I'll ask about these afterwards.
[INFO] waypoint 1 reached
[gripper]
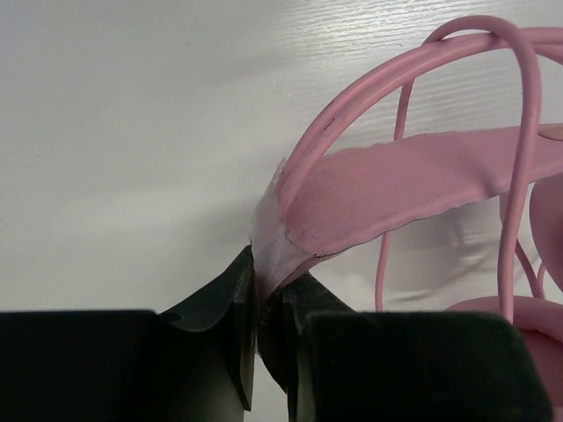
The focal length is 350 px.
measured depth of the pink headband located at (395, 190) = 10.6 cm
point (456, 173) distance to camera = 10.7 cm
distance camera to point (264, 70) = 23.3 cm
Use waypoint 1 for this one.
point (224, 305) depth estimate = 8.3 cm
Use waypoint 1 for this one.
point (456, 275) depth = 27.1 cm
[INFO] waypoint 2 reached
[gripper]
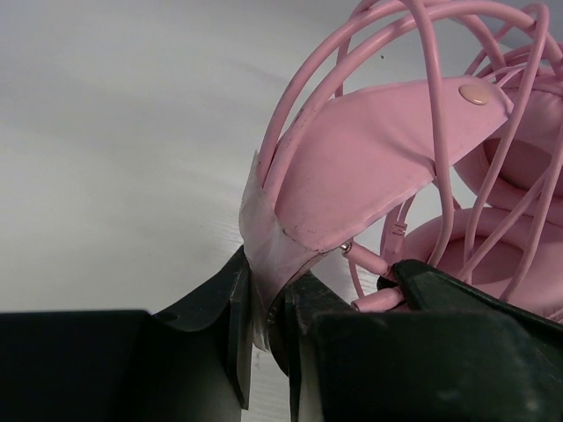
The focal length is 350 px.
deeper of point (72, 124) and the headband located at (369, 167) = point (72, 124)
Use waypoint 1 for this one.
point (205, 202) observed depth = 25.6 cm
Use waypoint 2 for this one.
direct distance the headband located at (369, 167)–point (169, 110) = 26.4 cm
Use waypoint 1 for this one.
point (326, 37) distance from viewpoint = 22.7 cm
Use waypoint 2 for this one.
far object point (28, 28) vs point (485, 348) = point (28, 28)
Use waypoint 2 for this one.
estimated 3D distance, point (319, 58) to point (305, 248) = 7.9 cm
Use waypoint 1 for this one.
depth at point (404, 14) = 22.4 cm
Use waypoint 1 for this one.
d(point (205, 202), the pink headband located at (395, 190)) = 17.7 cm
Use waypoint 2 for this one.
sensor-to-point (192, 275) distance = 28.7 cm
